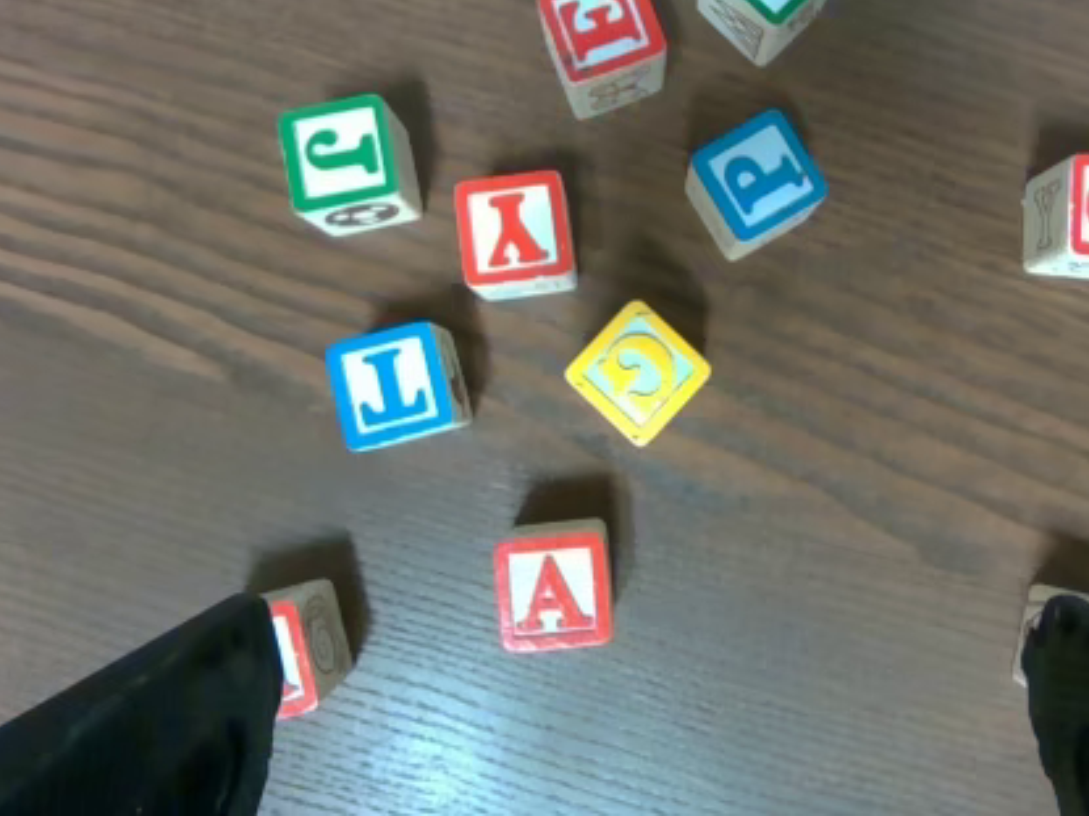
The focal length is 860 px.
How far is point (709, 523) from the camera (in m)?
0.262
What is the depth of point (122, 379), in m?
0.262
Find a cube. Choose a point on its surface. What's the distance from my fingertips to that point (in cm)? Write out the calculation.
Where the fingertips would meet: at (638, 647), depth ≈ 9.5 cm
Cube: at (754, 177), depth ≈ 24.0 cm
Ahead = object depth − fingertip depth = 24.0 − 9.5 = 14.5 cm
Right of the fingertips ≈ 3.1 cm
Down from the fingertips ≈ -8.1 cm
Total distance = √(ahead² + right² + down²) = √(14.5² + 3.1² + (-8.1)²) = 16.9 cm
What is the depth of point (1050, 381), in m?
0.268
